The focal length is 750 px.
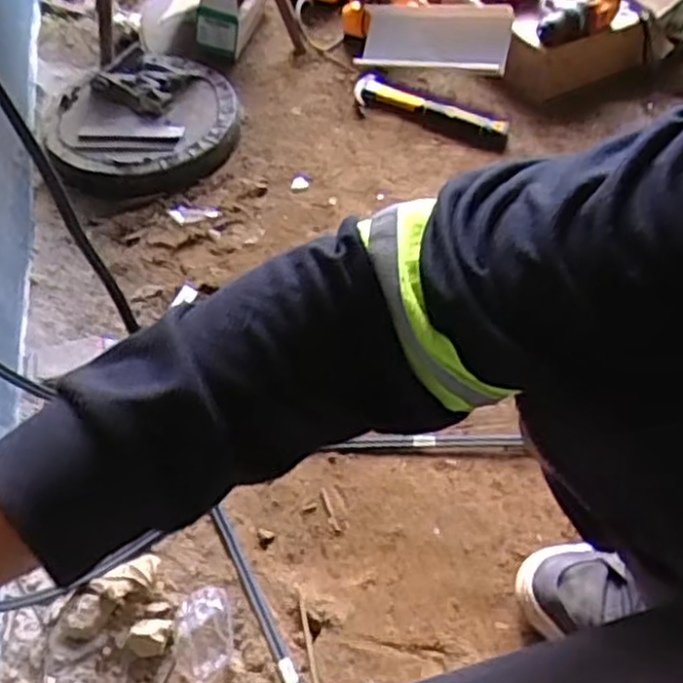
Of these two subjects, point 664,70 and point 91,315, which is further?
point 664,70

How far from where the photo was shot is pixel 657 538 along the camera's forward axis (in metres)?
0.36

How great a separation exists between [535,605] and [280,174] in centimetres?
70.1

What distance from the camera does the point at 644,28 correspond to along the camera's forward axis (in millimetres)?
1203

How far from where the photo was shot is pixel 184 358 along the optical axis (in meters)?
0.33

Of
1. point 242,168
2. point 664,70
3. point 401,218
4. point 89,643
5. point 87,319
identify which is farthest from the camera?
point 664,70

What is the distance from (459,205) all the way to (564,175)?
5.0cm

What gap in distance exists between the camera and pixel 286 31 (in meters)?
1.27

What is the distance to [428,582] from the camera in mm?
717

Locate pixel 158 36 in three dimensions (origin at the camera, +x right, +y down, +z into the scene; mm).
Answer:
(-303, -504, 1242)

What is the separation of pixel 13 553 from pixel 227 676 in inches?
18.71

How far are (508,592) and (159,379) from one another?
50.0 centimetres

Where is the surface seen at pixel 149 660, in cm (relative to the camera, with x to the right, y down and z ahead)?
(-18.3, 30.4, 72.0)

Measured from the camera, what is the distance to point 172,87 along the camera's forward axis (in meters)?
1.17

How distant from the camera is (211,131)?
112.2 cm

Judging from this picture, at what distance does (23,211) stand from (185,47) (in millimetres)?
417

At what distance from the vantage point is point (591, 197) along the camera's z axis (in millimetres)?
294

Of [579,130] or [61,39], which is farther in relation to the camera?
[61,39]

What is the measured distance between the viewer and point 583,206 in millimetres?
295

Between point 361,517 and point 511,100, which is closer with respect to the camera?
point 361,517

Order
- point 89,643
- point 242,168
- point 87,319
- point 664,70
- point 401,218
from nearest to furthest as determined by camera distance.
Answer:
point 401,218, point 89,643, point 87,319, point 242,168, point 664,70

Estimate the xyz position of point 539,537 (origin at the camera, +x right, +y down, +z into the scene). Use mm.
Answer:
(192, 190, 735)

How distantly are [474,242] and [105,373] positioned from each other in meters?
0.17
